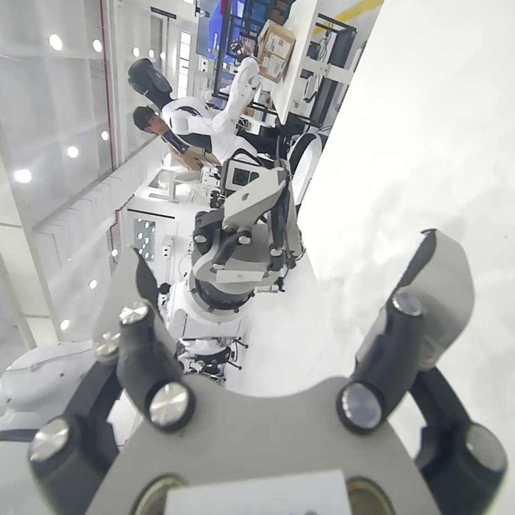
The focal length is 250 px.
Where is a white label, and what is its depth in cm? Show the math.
Location: (307, 506)
Edge pixels: (166, 505), (349, 505)
Apparent span = 349 - 166 = 183 px
Real span ≈ 3.2 cm
Distance = focal length × real span / apparent span = 250 × 3.2 / 183 = 4.4 cm
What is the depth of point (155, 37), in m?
4.278
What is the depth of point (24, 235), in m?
2.721
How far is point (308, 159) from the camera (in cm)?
153.0
